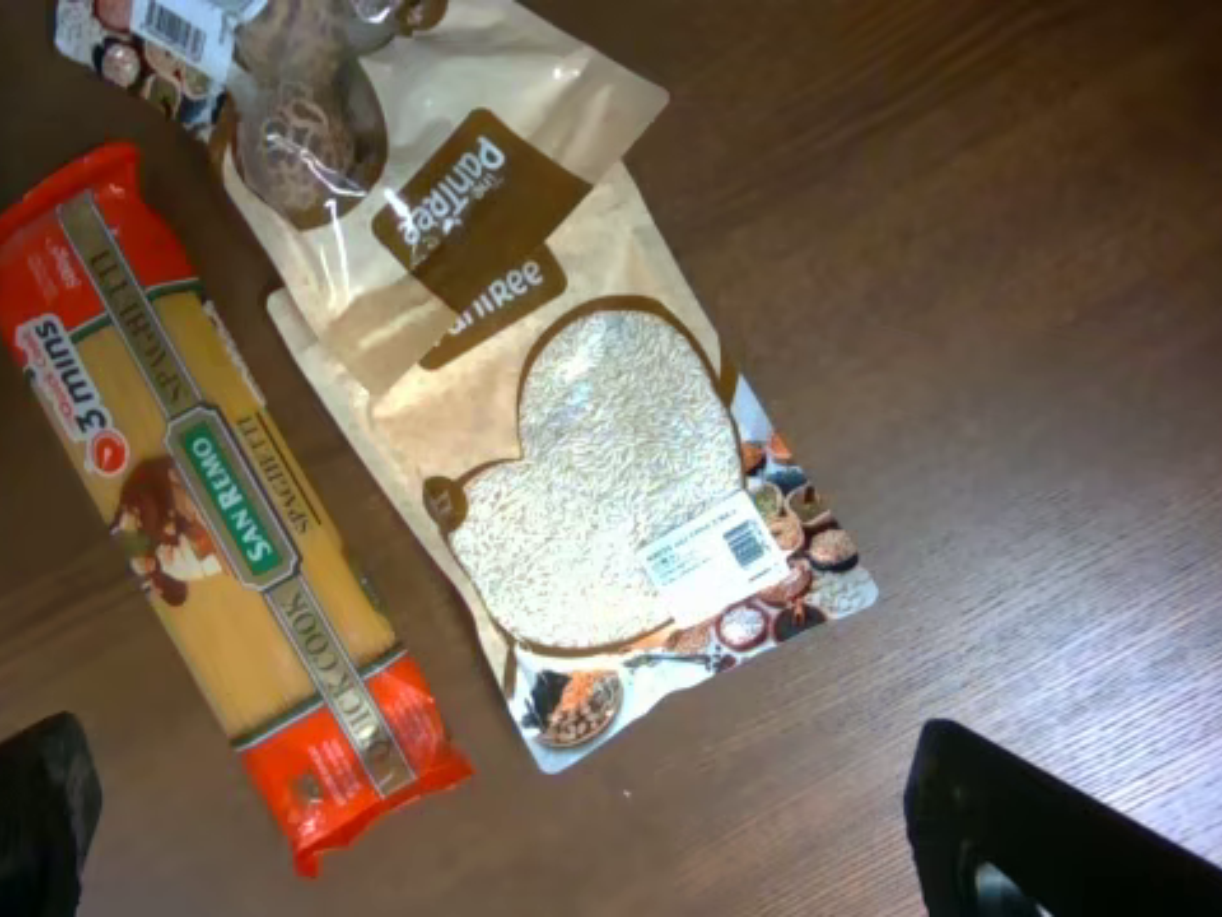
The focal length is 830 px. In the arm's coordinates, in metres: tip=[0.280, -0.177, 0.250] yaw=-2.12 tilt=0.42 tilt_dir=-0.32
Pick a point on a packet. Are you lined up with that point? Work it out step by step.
Packet: pixel (72, 266)
Spot straight below the gripper: (567, 533)
Error right in the image ≈ -0.205 m
Error up in the image ≈ 0.108 m
Image right, in the arm's axes = (cos(yaw), sin(yaw)) = (cos(-2.12), sin(-2.12)) = (-0.522, -0.853)
Image up, in the arm's axes = (-sin(yaw), cos(yaw)) = (0.853, -0.522)
Move = error right · image right + error up · image up = -0.205 · (-0.522, -0.853) + 0.108 · (0.853, -0.522) = (0.199, 0.118) m
Target = tip + move = (0.280, -0.177) + (0.199, 0.118) = (0.479, -0.059) m
Length of the move = √(0.199² + 0.118²) = 0.231 m
Lined up (within 0.02 m)? 0.231 ≥ 0.02, so no
